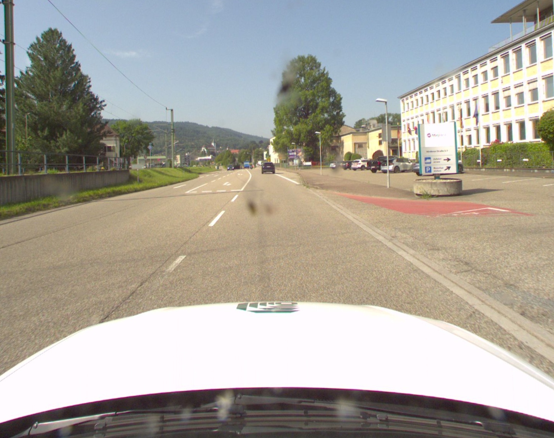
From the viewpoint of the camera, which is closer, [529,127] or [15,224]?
[15,224]

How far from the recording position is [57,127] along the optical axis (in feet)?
181

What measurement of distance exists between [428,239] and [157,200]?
41.1 ft

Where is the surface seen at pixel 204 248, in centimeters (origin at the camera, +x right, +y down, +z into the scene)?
(-131, 51, 679)

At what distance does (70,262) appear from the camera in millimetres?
6074

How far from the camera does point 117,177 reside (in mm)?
27618

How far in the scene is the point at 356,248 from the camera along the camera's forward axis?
21.6 feet

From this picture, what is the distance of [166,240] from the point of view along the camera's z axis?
767 centimetres

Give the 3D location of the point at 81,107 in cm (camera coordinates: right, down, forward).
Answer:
(-2983, -1662, 5359)

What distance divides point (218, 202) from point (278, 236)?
7349mm

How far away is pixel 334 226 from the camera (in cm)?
913

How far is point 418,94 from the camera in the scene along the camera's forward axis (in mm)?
55007

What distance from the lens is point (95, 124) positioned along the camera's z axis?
58157 mm

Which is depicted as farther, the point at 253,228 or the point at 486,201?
the point at 486,201

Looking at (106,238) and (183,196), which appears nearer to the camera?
(106,238)

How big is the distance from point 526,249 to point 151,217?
9221 mm

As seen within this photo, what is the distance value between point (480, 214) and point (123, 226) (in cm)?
921

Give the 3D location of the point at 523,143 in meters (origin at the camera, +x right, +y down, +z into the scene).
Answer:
(21.27, -6.56, 32.60)

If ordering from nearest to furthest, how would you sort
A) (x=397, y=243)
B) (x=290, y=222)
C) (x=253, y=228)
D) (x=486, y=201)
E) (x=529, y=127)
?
(x=397, y=243) < (x=253, y=228) < (x=290, y=222) < (x=486, y=201) < (x=529, y=127)

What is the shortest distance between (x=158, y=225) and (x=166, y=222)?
50 cm

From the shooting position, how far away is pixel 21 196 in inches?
583

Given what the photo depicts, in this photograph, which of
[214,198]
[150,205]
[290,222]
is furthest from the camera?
[214,198]

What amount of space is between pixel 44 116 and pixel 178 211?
53444 millimetres
